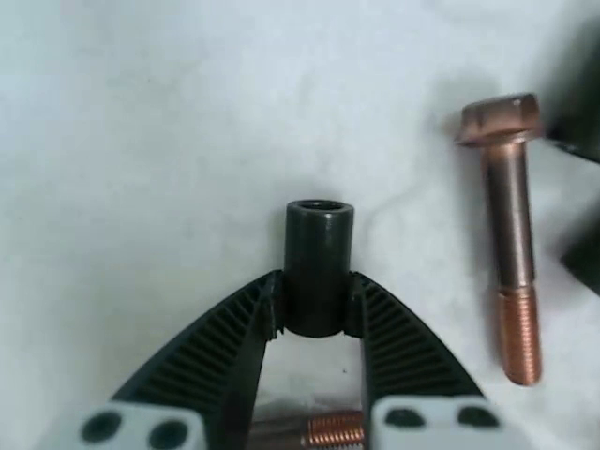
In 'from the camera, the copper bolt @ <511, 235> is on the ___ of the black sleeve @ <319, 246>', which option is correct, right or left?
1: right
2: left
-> 1
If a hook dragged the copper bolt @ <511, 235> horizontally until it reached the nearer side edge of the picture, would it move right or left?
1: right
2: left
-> 1
